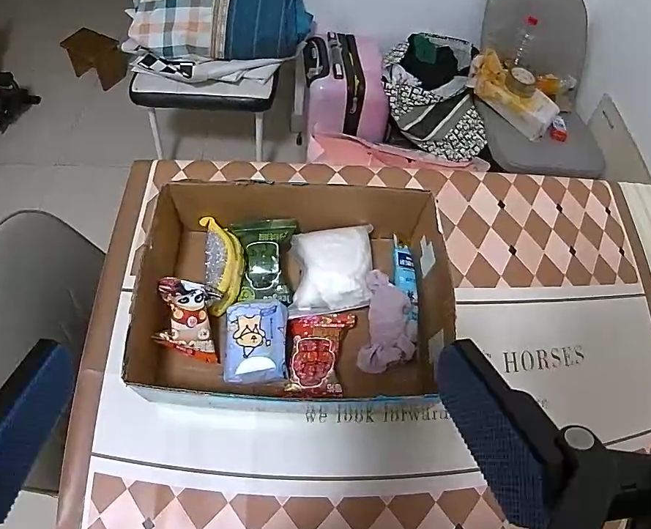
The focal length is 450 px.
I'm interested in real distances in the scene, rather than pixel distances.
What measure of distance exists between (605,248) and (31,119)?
2.130m

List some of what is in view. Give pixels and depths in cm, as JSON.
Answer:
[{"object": "white pouch", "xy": [332, 260], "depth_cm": 54.6}, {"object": "cartoon packet", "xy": [188, 315], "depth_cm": 49.1}, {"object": "red packet", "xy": [316, 353], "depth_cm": 51.0}, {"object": "green packet", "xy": [263, 256], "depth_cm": 54.8}, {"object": "crumpled lilac cloth", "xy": [389, 330], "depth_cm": 50.3}, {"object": "open cardboard box", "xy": [294, 201], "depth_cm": 55.7}]

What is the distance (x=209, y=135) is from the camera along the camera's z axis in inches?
65.00

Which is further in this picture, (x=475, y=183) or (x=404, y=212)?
(x=475, y=183)

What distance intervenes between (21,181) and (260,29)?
3.769ft

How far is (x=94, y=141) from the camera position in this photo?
158.9 cm

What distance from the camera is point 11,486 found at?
69mm

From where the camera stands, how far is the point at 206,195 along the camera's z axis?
53.9 centimetres

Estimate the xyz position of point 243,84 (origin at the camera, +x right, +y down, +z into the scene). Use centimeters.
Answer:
(-22.2, -50.3, 117.3)

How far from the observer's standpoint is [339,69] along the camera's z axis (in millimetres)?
1153

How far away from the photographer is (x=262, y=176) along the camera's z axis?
2.190 feet

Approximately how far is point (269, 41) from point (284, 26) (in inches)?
2.37

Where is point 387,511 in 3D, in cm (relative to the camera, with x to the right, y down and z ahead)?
(8.2, 29.0, 46.9)

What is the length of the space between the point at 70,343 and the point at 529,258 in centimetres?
69.5

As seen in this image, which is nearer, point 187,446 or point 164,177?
point 187,446

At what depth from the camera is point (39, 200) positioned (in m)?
1.435

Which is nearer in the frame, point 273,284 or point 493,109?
point 273,284

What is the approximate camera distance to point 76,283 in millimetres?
587
